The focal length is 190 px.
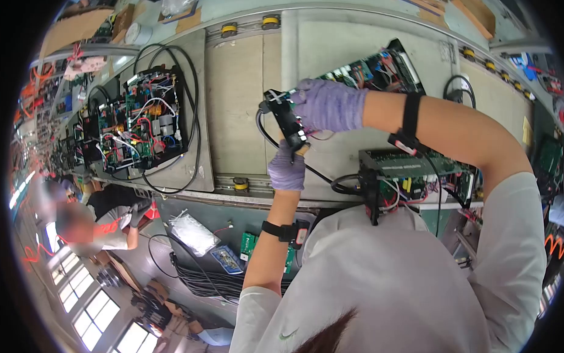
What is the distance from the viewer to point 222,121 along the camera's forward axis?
0.669 m

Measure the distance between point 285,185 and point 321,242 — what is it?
5.49 inches

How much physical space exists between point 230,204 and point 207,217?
5.67 inches

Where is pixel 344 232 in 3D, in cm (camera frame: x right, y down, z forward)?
(12.3, 11.2, 34.3)

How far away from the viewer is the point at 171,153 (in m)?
0.578

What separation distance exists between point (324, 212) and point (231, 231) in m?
0.382

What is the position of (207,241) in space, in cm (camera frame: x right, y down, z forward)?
(-34.7, 29.9, 77.7)

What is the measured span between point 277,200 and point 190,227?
0.581 metres

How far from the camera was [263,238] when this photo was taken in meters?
0.376

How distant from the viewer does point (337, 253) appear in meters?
0.291

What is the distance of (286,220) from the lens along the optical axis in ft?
1.248

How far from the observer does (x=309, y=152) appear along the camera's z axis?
545 millimetres

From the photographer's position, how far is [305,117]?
0.294m

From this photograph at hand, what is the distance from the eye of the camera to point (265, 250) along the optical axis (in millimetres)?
359

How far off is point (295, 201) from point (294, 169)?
0.225ft

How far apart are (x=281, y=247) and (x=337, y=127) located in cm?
25.8

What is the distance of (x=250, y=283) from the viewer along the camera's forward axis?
1.114 feet

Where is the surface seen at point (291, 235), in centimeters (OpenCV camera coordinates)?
(2.0, 12.7, 39.2)
